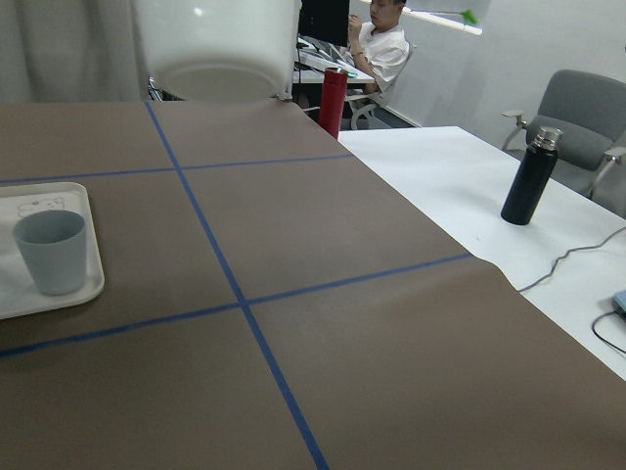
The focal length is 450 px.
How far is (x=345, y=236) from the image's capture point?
29.72 inches

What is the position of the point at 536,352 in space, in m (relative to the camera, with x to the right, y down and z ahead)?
(0.285, 0.152, 0.580)

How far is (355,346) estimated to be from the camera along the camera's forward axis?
0.55 m

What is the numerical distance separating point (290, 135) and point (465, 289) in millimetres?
610

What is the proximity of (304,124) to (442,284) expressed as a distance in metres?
0.66

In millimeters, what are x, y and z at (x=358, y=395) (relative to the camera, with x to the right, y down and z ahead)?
(48, 175, 490)

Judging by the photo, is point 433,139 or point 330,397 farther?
point 433,139

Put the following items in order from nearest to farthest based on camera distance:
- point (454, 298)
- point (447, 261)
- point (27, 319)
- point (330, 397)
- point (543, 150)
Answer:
point (330, 397) < point (27, 319) < point (454, 298) < point (447, 261) < point (543, 150)

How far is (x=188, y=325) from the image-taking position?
54.4 cm

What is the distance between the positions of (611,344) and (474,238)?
0.33 metres

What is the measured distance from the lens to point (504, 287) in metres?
0.69

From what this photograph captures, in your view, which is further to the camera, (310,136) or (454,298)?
(310,136)

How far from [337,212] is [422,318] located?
27.9 centimetres

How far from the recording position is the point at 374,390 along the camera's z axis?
0.50 m

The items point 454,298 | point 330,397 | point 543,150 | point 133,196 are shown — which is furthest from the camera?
point 543,150

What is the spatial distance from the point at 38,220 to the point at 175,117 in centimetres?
61.9

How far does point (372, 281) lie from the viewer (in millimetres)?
661

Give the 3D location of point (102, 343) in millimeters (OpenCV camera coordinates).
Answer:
(-237, 123, 505)

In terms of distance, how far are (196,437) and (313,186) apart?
557 millimetres

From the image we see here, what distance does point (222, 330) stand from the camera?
0.54 meters

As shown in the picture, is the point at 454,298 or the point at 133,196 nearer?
the point at 454,298

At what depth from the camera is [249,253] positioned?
26.83 inches

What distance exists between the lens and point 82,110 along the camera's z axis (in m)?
1.07
